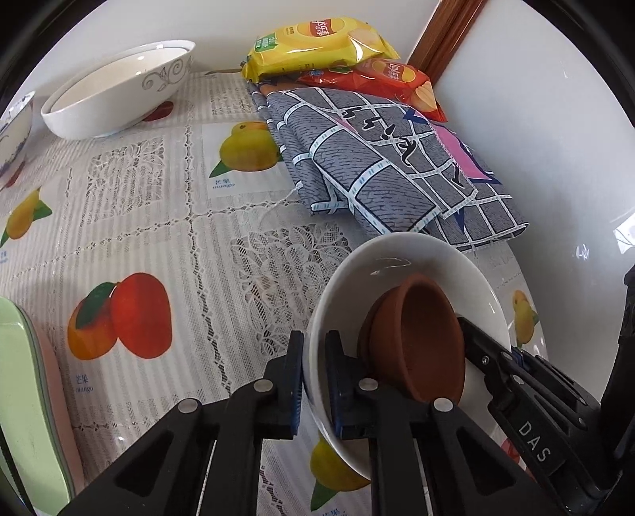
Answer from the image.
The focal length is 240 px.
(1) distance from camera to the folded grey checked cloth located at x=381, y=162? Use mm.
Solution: approximately 132 mm
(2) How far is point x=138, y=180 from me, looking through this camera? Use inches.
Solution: approximately 5.8 in
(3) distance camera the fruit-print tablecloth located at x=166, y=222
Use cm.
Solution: approximately 14.2 cm
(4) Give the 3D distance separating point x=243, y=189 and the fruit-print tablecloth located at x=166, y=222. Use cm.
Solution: approximately 6.2 cm
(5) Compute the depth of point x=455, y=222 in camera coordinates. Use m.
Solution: approximately 0.195 m
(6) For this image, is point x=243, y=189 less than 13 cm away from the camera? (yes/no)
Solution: no
